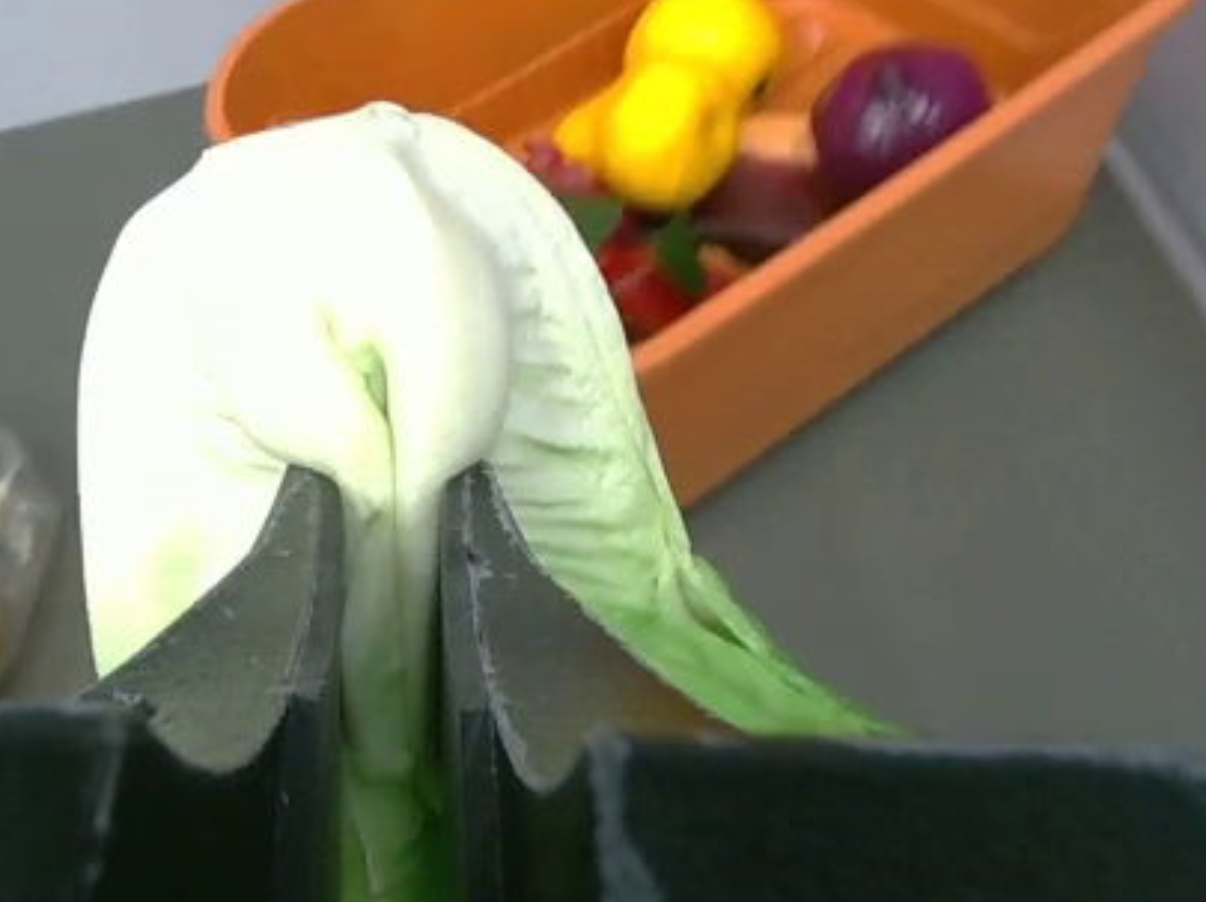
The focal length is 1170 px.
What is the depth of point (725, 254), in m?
0.542
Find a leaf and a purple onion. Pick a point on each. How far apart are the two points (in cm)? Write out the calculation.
Leaf: at (680, 254), depth ~ 46.8 cm
Purple onion: at (897, 99), depth ~ 51.4 cm
Difference in the image plane ~ 12.8 cm
Depth difference = 51.4 - 46.8 = 4.6 cm
Straight-line distance = sqrt(difference in the image plane**2 + depth difference**2) = sqrt(12.8**2 + 4.6**2) = 13.6 cm
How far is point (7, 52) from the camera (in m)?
0.774
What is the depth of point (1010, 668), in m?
0.457
